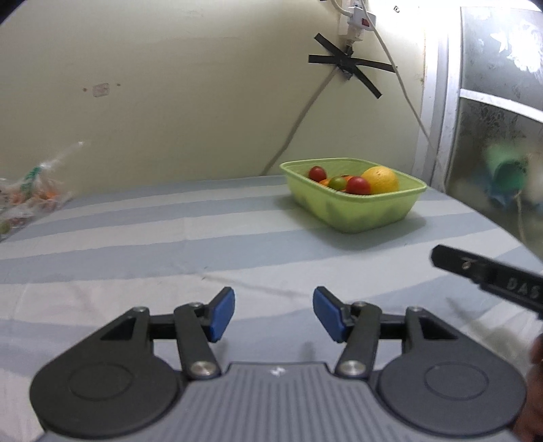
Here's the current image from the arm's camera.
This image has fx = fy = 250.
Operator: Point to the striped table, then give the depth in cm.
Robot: [169, 238], 28.1 cm
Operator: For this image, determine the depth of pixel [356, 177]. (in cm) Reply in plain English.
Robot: Pixel [356, 177] sits about 28.2 cm away.
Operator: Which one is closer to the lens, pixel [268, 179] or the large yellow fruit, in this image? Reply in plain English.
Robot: The large yellow fruit sits closer.
